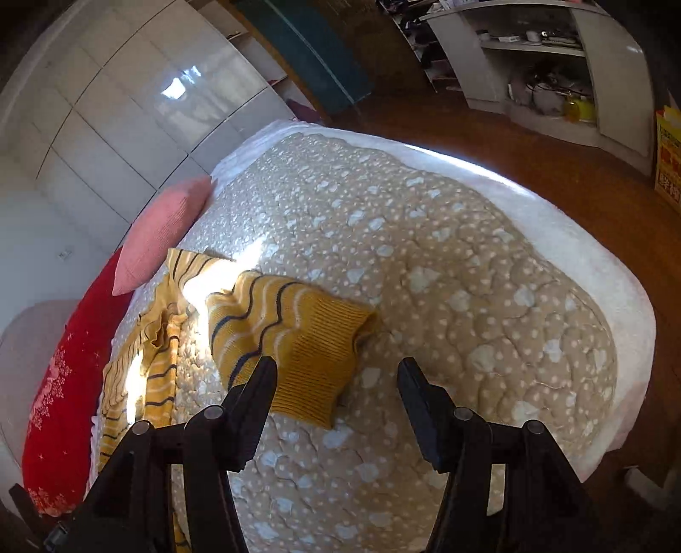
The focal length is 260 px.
[INFO] depth at the surface at (236, 139): 1761 mm
[INFO] depth reading for the surface at (473, 261): 134 mm
[INFO] the surface at (289, 318) depth value: 165 mm
[INFO] camera-to-surface at (311, 327) distance: 152 mm
